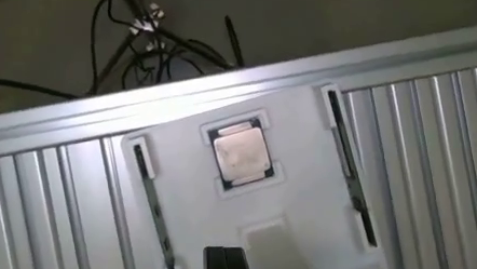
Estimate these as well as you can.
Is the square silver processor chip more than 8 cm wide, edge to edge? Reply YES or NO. NO.
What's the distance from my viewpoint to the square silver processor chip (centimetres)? 35.8
